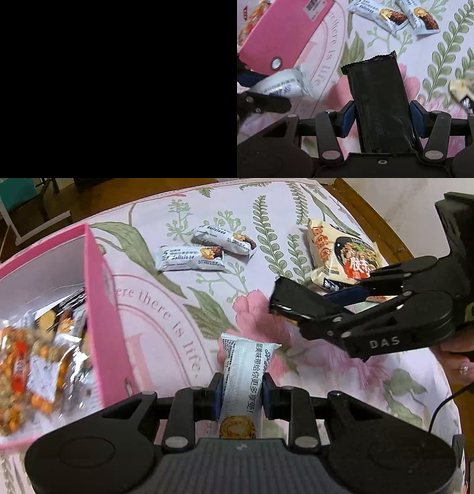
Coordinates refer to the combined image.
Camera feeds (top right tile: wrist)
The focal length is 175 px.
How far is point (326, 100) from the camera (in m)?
0.24
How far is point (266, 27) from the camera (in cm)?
20.6
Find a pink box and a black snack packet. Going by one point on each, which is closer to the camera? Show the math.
Pink box: pixel (291, 24), depth ≈ 24.9 cm
Black snack packet: pixel (379, 102), depth ≈ 14.4 cm
Depths: 14.4 < 24.9
Answer: black snack packet
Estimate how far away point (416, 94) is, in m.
0.22
